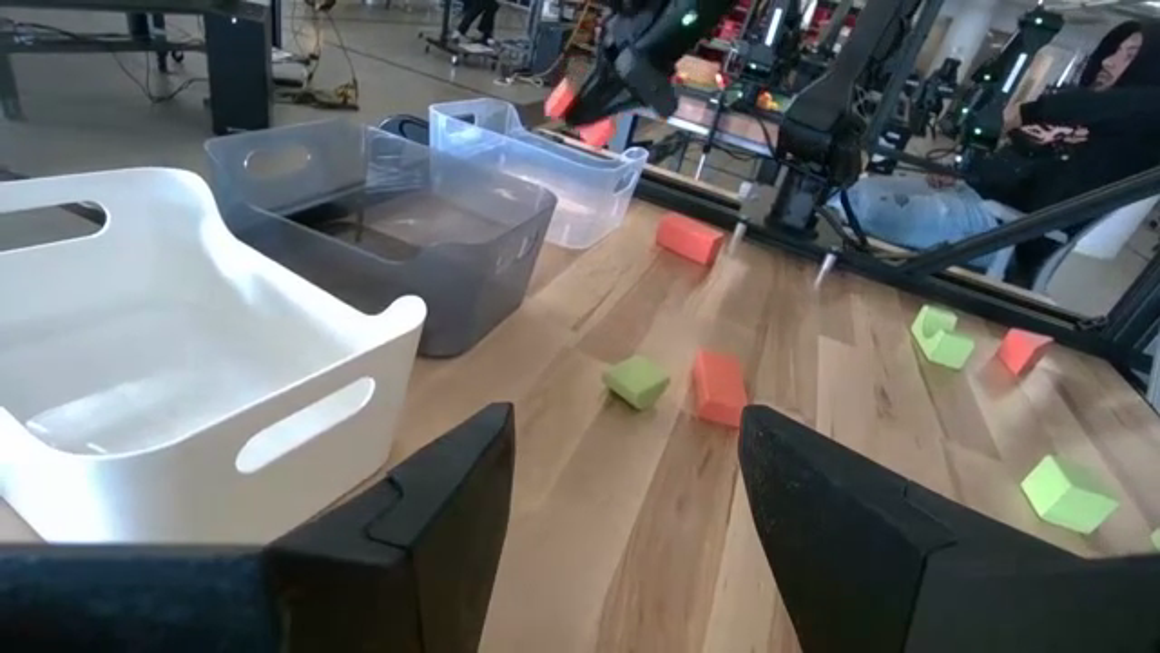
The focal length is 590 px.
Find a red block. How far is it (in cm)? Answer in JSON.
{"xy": [718, 383], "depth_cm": 38.9}
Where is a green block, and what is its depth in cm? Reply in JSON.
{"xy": [1073, 505], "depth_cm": 35.7}
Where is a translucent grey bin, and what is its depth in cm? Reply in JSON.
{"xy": [381, 216], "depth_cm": 50.7}
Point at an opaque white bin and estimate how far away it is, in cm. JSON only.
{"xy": [203, 383], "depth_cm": 29.7}
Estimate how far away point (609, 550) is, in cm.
27.2
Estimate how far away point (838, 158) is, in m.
0.644
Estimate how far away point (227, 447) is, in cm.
18.1
